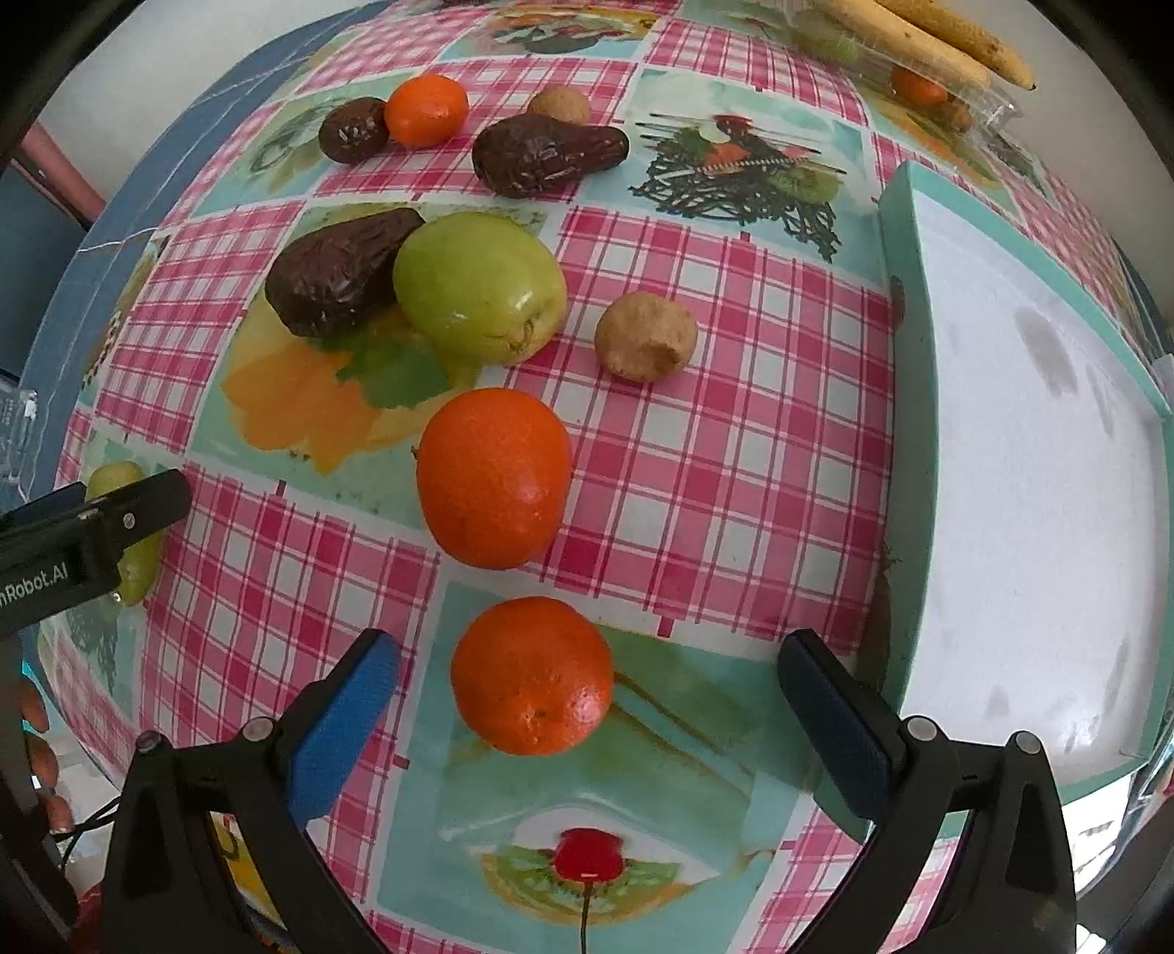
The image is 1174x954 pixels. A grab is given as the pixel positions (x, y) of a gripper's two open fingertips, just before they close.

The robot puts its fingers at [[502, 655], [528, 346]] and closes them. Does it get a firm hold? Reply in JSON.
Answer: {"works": false, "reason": "blocked"}

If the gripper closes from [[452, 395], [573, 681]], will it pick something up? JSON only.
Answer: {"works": false, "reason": "blocked"}

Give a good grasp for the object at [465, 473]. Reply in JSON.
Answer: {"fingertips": [[423, 581], [592, 404]]}

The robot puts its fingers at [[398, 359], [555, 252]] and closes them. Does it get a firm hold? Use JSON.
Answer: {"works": true}

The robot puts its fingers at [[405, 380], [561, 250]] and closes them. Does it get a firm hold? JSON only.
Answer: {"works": true}

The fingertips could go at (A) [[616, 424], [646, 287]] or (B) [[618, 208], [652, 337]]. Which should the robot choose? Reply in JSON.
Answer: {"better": "A", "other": "finger_hits_object"}

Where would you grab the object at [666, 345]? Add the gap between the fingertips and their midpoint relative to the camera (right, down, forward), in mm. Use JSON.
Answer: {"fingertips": [[635, 274], [662, 443]], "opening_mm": 53, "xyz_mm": [17, -41, 116]}

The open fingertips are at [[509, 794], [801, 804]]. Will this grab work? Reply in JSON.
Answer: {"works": false, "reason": "misses"}

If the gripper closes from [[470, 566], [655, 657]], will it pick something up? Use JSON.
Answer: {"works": false, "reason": "blocked"}

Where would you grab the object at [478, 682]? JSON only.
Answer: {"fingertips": [[456, 766], [626, 551]]}

